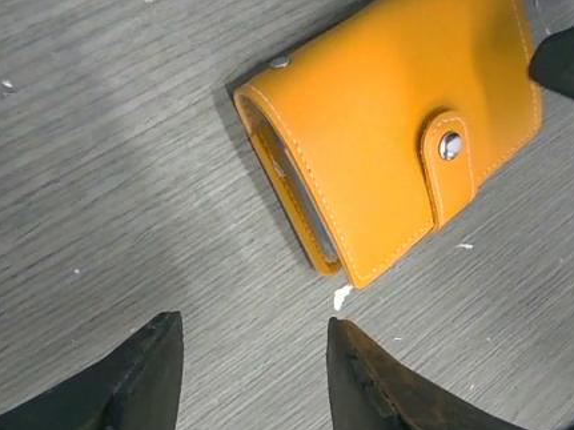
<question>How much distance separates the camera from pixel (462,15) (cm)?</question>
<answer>19.5 centimeters</answer>
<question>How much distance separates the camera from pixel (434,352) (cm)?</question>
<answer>24.8 centimeters</answer>
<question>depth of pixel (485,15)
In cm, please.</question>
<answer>19.9 centimeters</answer>
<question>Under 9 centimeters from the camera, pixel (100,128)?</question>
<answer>no</answer>
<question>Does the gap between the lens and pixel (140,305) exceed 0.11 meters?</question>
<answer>yes</answer>
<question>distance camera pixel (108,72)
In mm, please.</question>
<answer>158 millimeters</answer>
